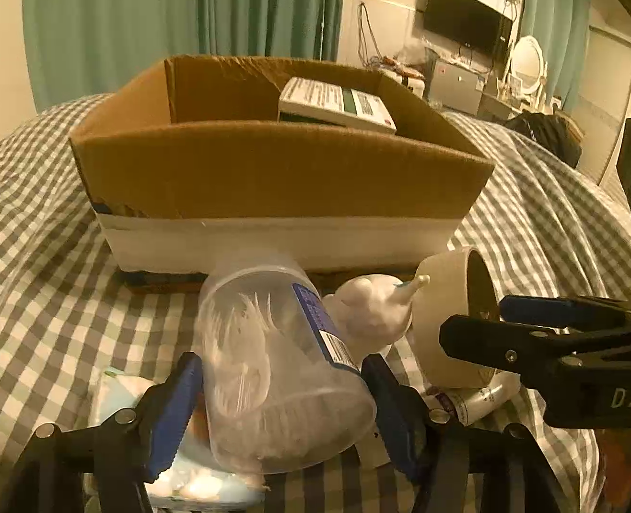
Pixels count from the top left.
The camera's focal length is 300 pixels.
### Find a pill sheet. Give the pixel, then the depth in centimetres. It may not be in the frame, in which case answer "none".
none

### Locate a cardboard box and estimate the distance from the camera (centimetres). It may not be in the frame, in which case answer "none".
x=278, y=184, 12.2 cm

